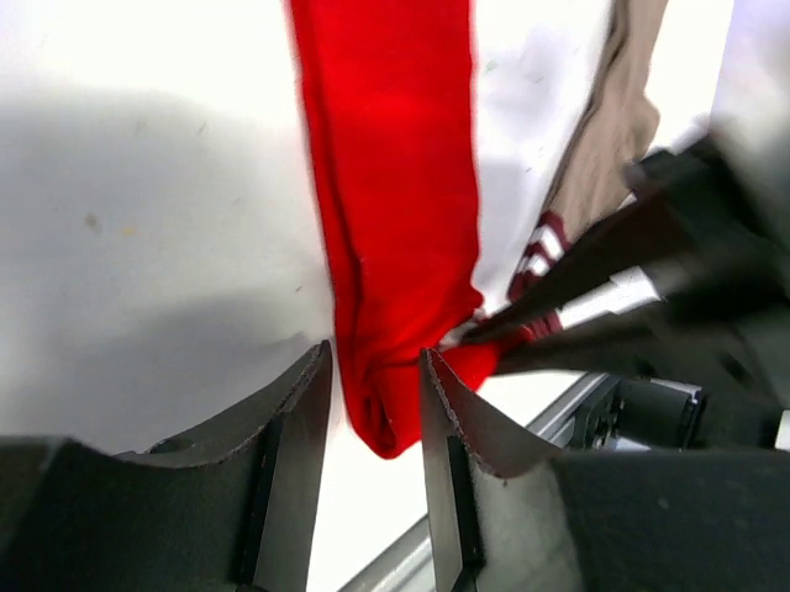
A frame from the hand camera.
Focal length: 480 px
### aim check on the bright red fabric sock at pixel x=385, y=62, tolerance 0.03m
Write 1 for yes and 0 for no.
0

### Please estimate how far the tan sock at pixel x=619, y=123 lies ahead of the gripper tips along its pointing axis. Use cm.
21.9

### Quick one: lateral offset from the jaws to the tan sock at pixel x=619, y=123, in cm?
15.6 to the right

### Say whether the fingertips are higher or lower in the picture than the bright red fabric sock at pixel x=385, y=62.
lower

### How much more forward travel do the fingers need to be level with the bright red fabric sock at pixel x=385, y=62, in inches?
2.9

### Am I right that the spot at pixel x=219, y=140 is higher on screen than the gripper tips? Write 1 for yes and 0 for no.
1

